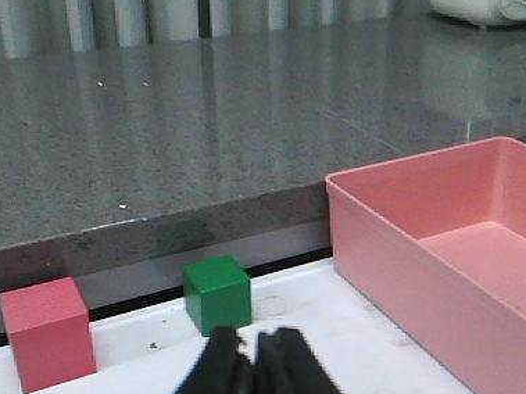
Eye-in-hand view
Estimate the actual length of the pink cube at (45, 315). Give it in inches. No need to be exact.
Around 3 in

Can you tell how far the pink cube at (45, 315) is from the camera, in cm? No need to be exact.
Around 53 cm

